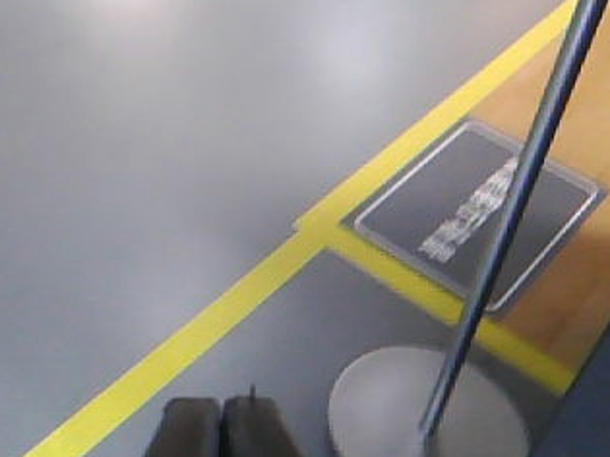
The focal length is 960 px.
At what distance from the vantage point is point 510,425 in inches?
53.21

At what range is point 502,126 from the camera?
1.94m

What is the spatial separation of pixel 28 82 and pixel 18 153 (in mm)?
215

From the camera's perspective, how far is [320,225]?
162.8 cm

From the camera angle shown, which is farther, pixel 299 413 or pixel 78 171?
pixel 78 171

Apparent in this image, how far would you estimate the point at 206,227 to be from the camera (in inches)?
62.16

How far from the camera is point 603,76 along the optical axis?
2.14 metres

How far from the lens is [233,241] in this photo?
1.56 m

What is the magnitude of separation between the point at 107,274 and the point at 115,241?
74 millimetres

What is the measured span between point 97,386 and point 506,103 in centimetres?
109.0

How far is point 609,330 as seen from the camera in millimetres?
593

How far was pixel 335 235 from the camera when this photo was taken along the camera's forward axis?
5.310 feet

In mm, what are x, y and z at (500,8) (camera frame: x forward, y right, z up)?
(2285, 451, 512)

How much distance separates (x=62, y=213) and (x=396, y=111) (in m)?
0.72

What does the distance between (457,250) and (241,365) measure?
1.531ft

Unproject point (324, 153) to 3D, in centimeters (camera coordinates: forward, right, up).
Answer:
(177.5, 3.5, 13.8)

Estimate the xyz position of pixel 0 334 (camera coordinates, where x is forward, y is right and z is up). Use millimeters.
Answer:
(1340, -434, -151)

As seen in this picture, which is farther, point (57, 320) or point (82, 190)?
point (82, 190)

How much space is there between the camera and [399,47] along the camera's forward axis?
2.09 metres

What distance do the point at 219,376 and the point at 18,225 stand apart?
0.42 meters

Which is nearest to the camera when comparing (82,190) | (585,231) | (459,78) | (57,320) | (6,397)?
(6,397)

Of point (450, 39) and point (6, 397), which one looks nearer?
point (6, 397)

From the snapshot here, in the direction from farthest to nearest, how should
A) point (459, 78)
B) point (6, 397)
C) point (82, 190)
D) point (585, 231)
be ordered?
1. point (459, 78)
2. point (585, 231)
3. point (82, 190)
4. point (6, 397)
